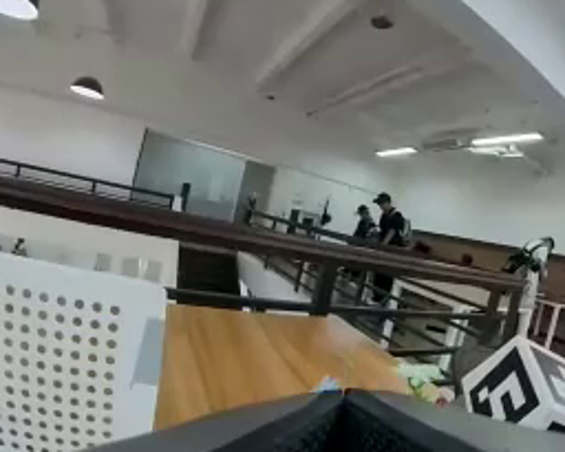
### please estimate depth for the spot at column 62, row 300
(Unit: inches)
Roughly 10.6 inches.

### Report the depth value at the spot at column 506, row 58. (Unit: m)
1.415 meters from the camera.

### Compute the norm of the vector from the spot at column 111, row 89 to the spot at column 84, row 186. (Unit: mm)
About 1841 millimeters apart.

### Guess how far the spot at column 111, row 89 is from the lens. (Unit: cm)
The spot at column 111, row 89 sits about 566.6 centimeters away.

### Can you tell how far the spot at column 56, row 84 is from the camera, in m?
I'd estimate 5.412 meters.

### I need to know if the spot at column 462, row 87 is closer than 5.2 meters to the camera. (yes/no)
yes

